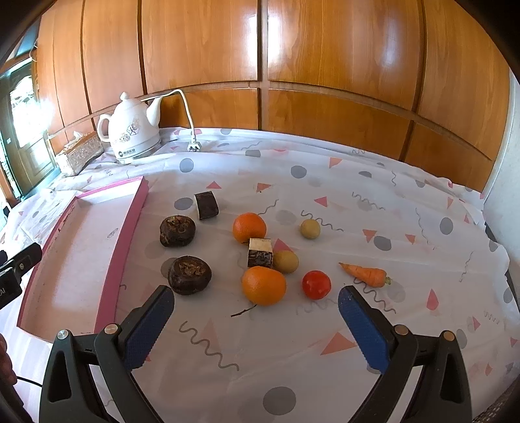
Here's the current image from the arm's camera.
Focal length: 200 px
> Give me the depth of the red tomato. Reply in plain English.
7.1 inches from the camera.
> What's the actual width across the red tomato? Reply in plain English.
My estimate is 1.1 inches.
